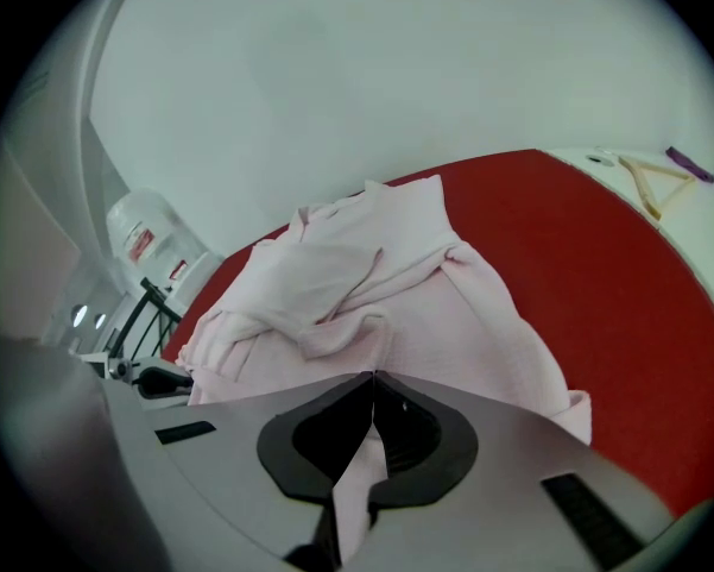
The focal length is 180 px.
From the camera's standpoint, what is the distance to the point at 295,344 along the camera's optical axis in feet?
0.57

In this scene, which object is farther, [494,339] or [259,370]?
[259,370]

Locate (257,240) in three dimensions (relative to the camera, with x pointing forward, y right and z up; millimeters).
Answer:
(646, -389, 174)

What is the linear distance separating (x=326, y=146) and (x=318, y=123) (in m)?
0.06

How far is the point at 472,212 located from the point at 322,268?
0.671 ft

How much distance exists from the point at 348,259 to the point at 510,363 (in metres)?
0.19

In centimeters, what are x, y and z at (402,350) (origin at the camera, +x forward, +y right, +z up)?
(12.0, 3.2, -4.6)

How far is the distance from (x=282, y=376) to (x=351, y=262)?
5.58 inches

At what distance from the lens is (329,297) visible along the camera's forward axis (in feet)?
0.60

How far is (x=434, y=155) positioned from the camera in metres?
0.33

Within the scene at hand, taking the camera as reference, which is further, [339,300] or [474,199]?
[474,199]

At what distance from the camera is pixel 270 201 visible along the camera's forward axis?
515 mm

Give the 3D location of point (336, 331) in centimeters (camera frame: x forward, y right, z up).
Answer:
(15.5, -1.8, -4.0)

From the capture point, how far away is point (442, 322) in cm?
11.6

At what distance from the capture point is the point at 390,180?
401 mm

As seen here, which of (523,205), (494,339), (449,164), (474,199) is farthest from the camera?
(449,164)

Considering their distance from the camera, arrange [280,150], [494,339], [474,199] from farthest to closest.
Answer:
[280,150] > [474,199] > [494,339]

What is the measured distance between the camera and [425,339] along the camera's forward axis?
0.12 metres

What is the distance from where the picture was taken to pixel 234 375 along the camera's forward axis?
188mm

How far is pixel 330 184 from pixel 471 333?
18.92 inches

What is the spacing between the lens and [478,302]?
107 millimetres

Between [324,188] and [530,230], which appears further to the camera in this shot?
[324,188]

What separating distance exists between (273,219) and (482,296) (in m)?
0.63
